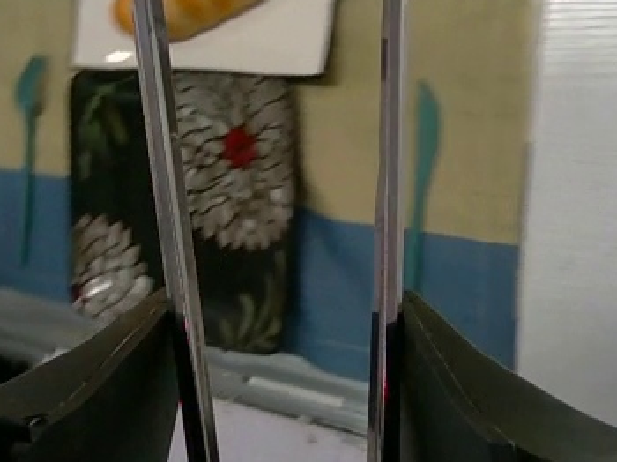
**Question:** Distance from camera: which is greater, pixel 231,307 or pixel 586,325? Answer in a sentence.
**Answer:** Between pixel 231,307 and pixel 586,325, the one lying at greater depth is pixel 231,307.

**Question:** In terms of depth, which comes first from the camera: pixel 44,328 or pixel 485,298? Answer in a sentence.
**Answer:** Of pixel 44,328 and pixel 485,298, the camera is closer to pixel 485,298.

**Question:** Check whether the distance from the camera to pixel 529,147 is below 20 cm.
**Answer:** no

